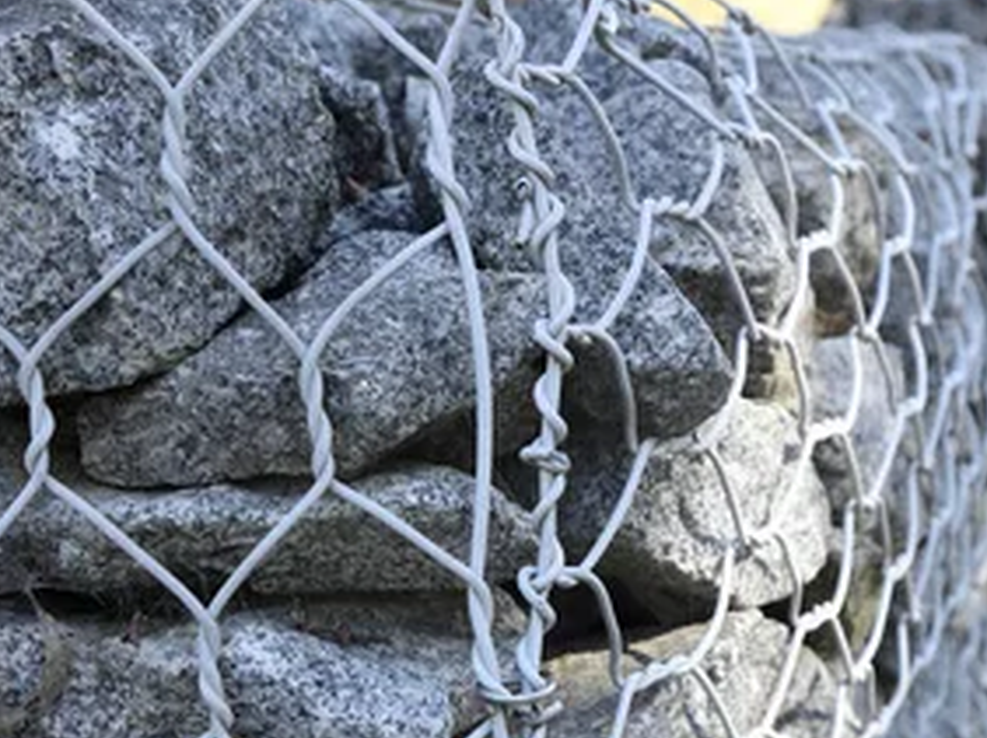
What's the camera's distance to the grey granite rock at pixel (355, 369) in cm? approximately 68.9cm
